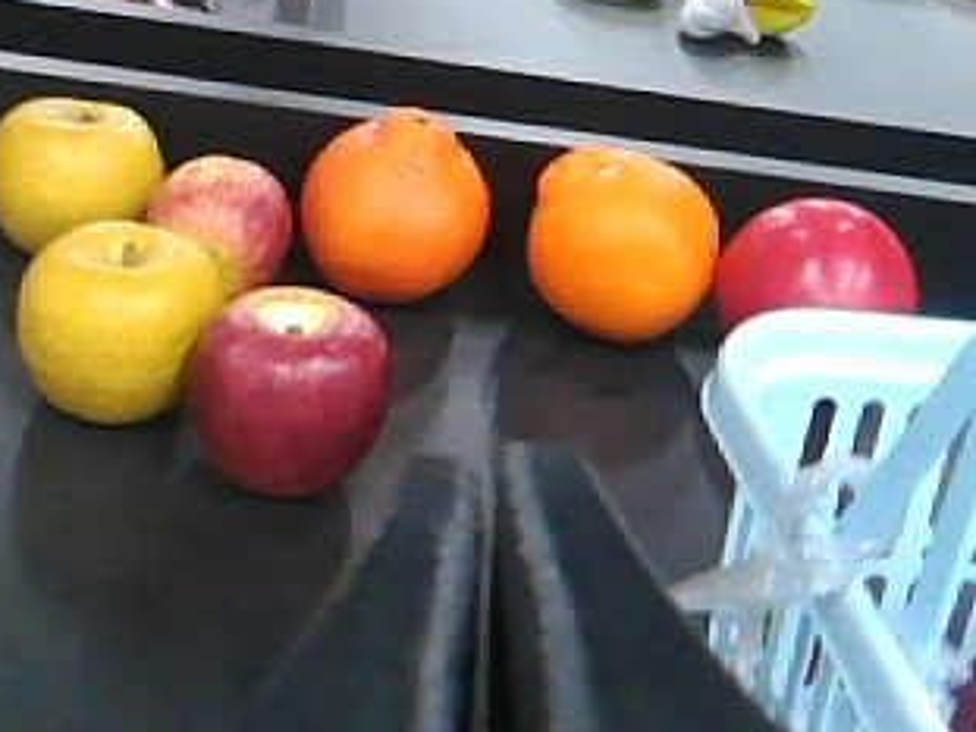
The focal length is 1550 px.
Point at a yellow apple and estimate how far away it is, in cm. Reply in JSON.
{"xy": [117, 303], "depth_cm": 59.9}
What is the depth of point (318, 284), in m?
0.770
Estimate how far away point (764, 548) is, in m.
0.371
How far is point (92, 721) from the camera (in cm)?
47.6
